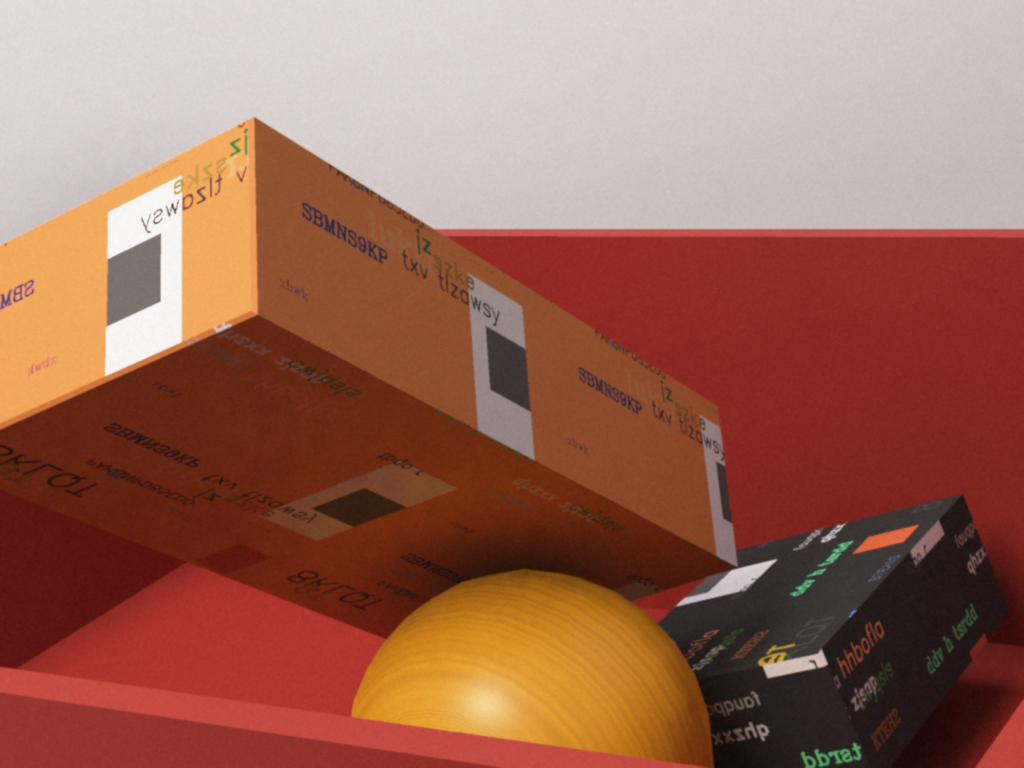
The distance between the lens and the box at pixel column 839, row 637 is 50 cm.
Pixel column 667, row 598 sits 65 cm from the camera.
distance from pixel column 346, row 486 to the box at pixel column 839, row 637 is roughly 12 cm
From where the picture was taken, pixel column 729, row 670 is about 50 cm away.
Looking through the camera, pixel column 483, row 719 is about 45 cm away.
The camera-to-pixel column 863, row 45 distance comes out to 115 cm.
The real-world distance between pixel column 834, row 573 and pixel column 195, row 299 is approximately 21 cm.
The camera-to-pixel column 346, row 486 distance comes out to 45 cm.
